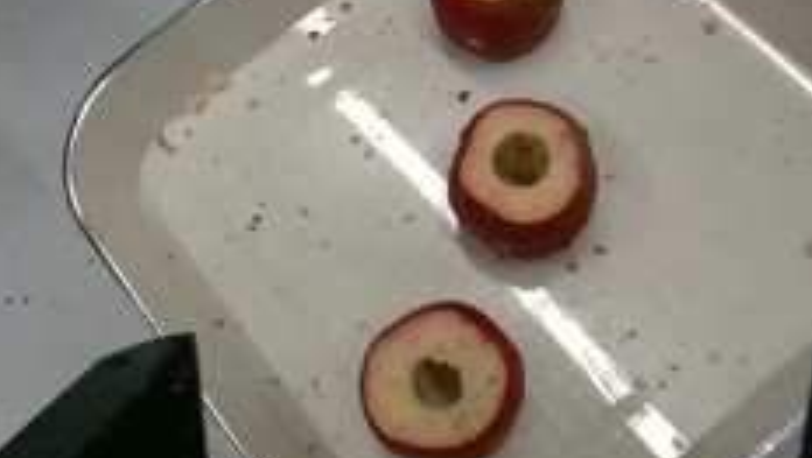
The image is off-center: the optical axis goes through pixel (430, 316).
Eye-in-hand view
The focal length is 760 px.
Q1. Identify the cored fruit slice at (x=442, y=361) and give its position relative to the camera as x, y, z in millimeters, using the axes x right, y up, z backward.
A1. (2, -8, -137)

